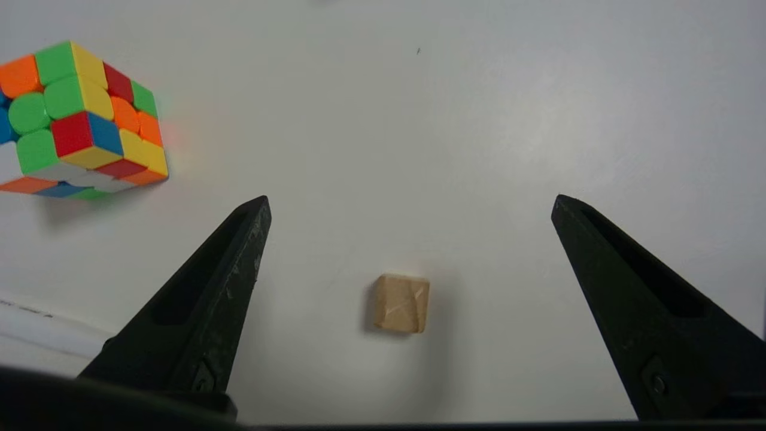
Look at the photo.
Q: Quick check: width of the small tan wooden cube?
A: 0.029 metres
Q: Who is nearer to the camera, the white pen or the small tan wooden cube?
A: the small tan wooden cube
